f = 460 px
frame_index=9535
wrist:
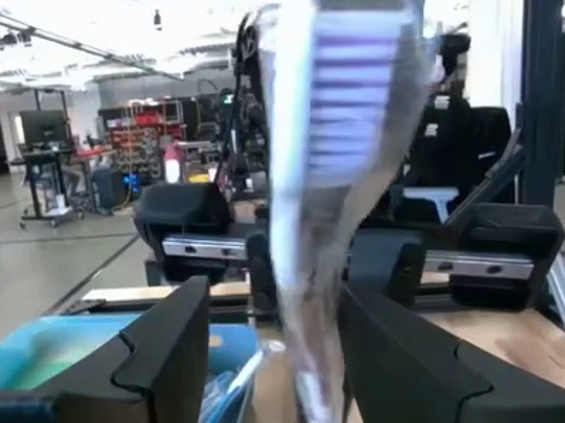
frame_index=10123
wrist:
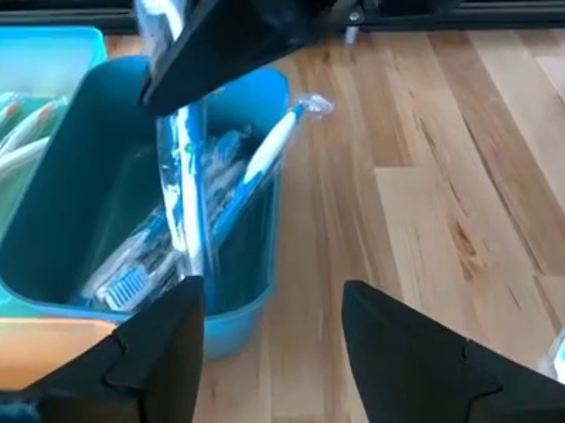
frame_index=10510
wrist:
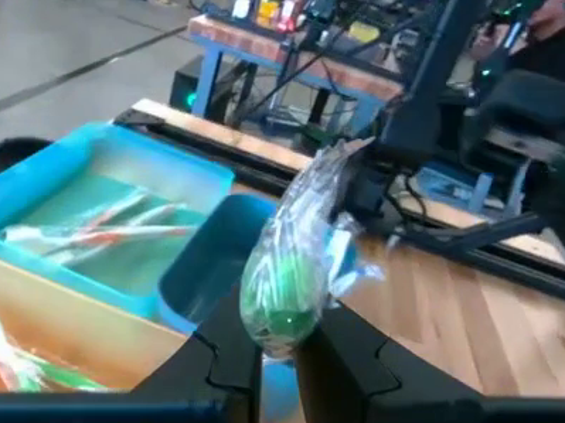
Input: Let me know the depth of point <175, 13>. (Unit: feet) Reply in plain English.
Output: It's about 17.6ft away.
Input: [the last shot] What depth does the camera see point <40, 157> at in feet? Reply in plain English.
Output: The camera is 1.5ft from point <40, 157>.
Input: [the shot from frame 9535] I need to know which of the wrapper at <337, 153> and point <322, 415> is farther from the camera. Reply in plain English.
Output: Point <322, 415> sits farther back.
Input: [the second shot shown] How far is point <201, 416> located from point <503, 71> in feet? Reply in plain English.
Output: 1.4ft
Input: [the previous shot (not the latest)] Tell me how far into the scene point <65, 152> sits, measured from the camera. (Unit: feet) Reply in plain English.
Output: The depth is 0.9ft.
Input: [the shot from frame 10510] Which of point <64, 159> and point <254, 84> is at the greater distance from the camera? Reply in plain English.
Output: It would be point <254, 84>.
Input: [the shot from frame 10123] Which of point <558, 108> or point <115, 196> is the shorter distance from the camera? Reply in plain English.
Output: The closer one is point <115, 196>.
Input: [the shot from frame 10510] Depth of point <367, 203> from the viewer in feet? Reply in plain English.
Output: The camera is 2.2ft from point <367, 203>.
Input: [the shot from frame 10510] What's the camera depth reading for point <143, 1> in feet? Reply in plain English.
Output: Around 17.4ft.
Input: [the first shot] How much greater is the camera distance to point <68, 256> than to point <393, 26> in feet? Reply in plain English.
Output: About 13.6ft.
